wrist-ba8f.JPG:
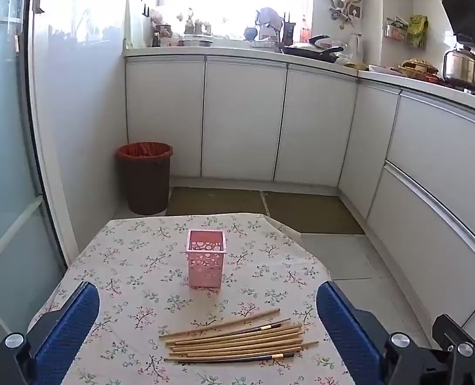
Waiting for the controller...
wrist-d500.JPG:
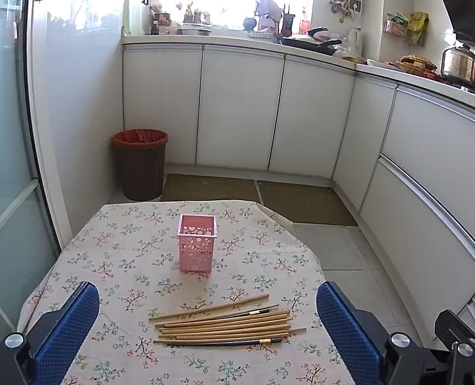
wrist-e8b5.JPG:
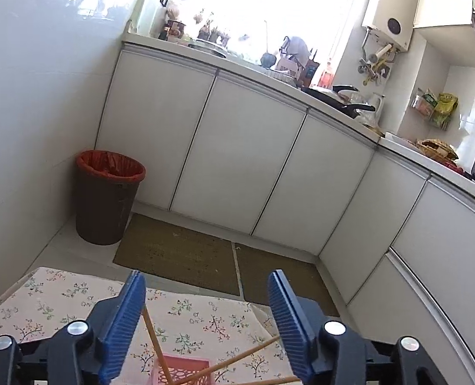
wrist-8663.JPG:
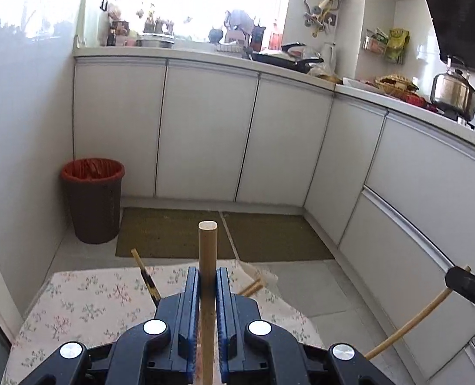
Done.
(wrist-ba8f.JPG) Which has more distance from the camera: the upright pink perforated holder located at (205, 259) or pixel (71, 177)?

pixel (71, 177)

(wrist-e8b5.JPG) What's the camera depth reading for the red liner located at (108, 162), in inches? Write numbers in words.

thirty-eight inches

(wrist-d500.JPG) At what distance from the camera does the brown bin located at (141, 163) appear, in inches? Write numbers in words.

forty-four inches

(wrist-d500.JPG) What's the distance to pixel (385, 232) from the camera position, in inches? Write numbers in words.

thirty-nine inches

